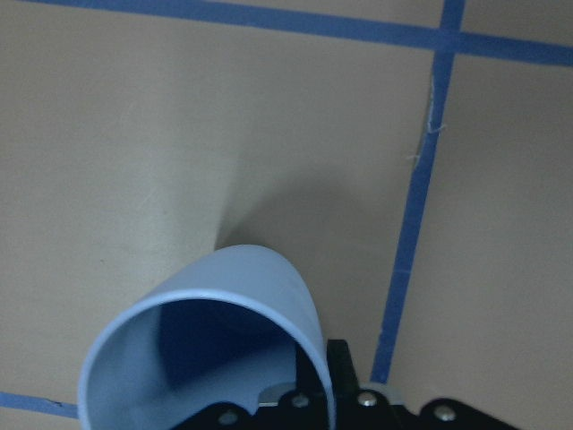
[INFO] more remote of the spot at pixel (446, 40) and the spot at pixel (499, 391): spot at pixel (499, 391)
[INFO] the spot at pixel (69, 38) distance from the spot at pixel (303, 108) (m): 0.132
[INFO] the spot at pixel (69, 38) depth from viewpoint (m): 0.223
[INFO] the spot at pixel (285, 248) depth (m): 0.236
[INFO] nearer item, the spot at pixel (303, 108) vs the spot at pixel (142, 352): spot at pixel (142, 352)
[INFO] depth reading for the spot at pixel (322, 230) (m): 0.233
